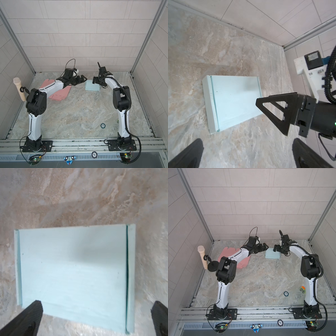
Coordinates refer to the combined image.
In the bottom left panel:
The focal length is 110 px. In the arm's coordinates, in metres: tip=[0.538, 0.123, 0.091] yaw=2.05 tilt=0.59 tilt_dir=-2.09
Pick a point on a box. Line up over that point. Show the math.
Box: at (73, 274)
Where the gripper would land: (103, 292)
Gap right in the image ≈ -0.036 m
Gap up in the image ≈ 0.016 m
Image right, in the arm's axes = (cos(yaw), sin(yaw)) = (cos(2.05), sin(2.05)) = (-0.461, 0.887)
Image up, in the arm's axes = (-sin(yaw), cos(yaw)) = (-0.887, -0.461)
Move = gap right * image right + gap up * image up = -0.036 * (-0.461, 0.887) + 0.016 * (-0.887, -0.461) = (0.002, -0.039) m
Target = tip + move = (0.538, 0.123) + (0.002, -0.039) = (0.540, 0.084) m
Distance to move = sqrt(0.002^2 + (-0.039)^2) = 0.039 m
Lined up to begin with (within 0.02 m)? 0.039 >= 0.02, so no
